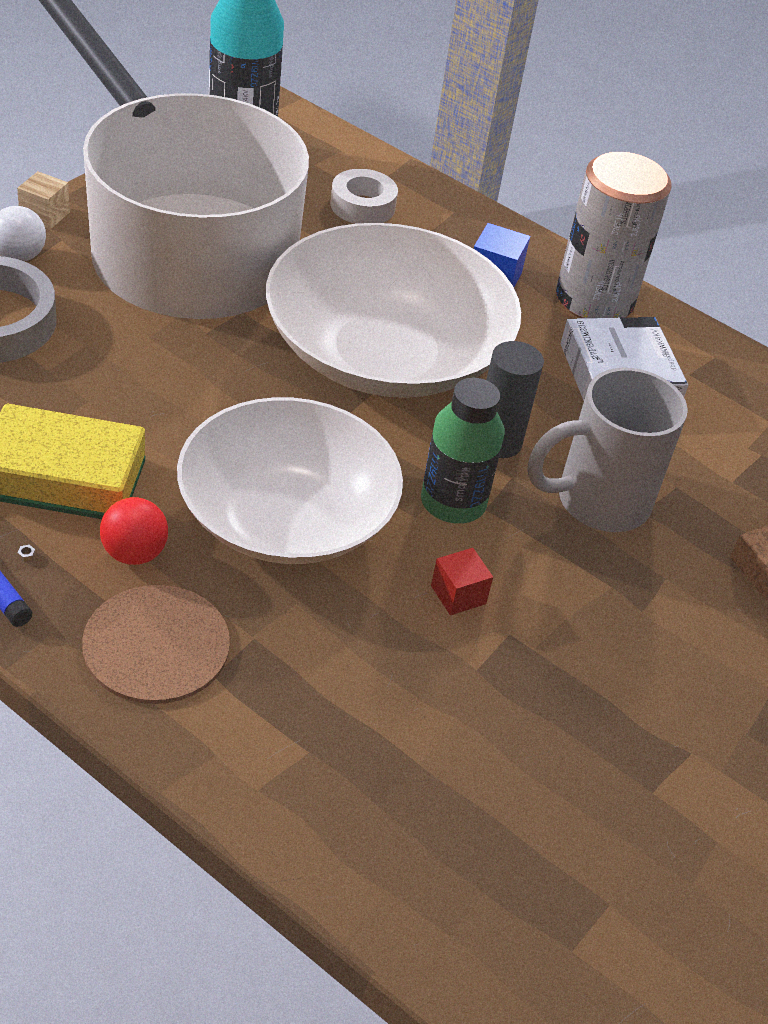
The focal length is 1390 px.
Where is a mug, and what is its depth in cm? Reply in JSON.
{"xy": [612, 455], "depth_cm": 91.6}
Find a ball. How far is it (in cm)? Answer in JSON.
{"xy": [134, 531], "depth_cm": 86.4}
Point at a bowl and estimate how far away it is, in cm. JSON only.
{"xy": [289, 479], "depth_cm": 95.8}
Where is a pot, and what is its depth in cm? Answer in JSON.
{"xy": [185, 176], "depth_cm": 116.5}
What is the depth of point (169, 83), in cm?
305.6
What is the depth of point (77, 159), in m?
2.81
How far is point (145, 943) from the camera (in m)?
1.69
